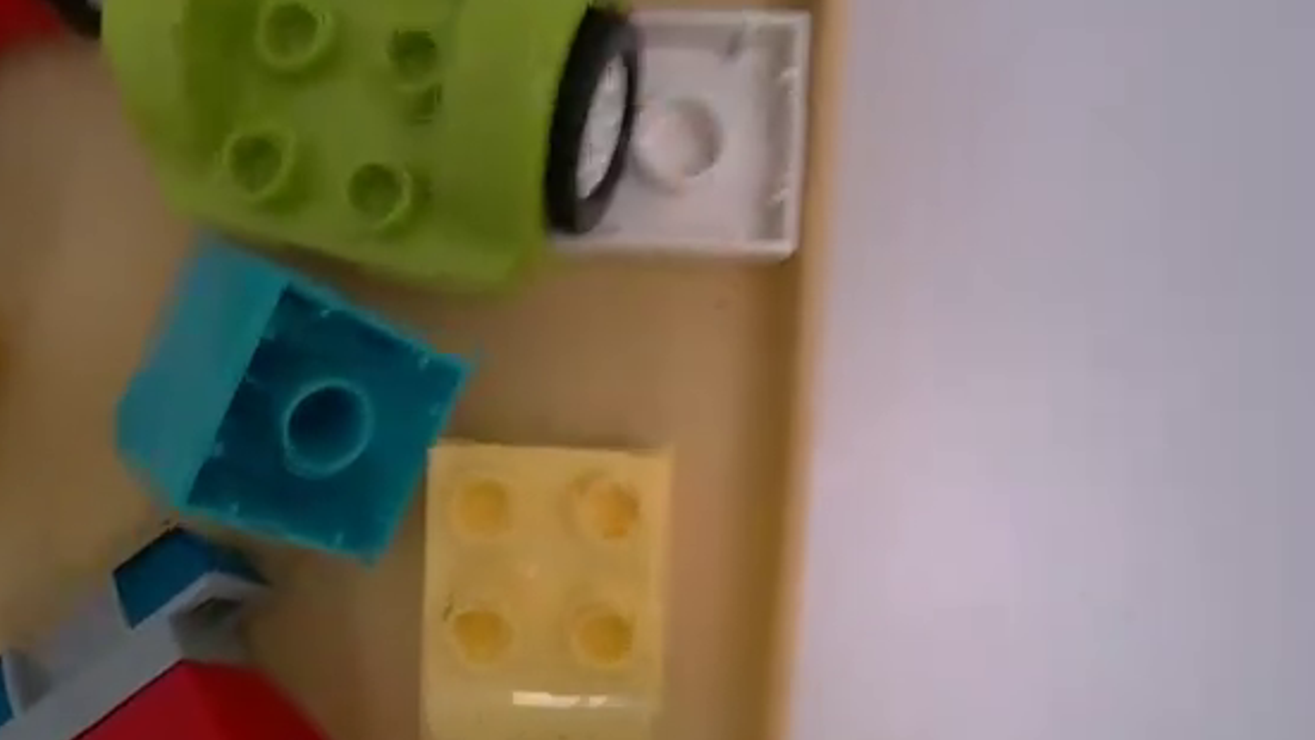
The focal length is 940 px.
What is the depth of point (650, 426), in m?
0.14
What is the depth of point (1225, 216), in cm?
14.0
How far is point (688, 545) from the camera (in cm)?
14.1
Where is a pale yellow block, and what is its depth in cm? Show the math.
Position in the image: (542, 535)
Edge pixels: (426, 599), (662, 608)
Apparent span = sqrt((662 - 426)**2 + (608 - 599)**2) = 236 px
True span ~ 3.2 cm
Depth = focal length * true span / apparent span = 940 * 3.2 / 236 = 12.7 cm
